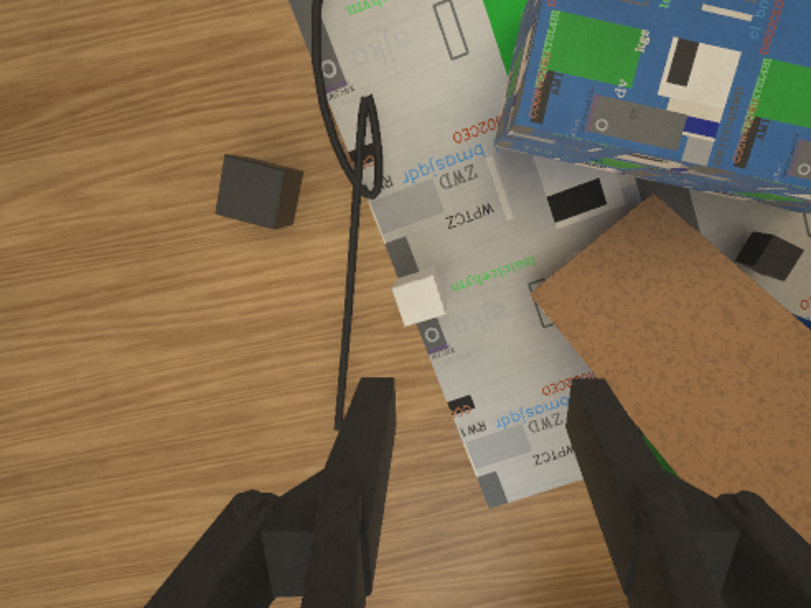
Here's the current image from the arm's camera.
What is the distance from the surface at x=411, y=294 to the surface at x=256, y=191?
Around 10 cm
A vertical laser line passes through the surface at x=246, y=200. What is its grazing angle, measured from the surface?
Around 90°
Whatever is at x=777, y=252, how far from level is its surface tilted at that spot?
Around 0°
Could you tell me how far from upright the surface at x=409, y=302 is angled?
Around 90°
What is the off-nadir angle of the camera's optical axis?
Around 16°
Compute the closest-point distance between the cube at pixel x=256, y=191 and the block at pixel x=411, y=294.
Around 7 cm
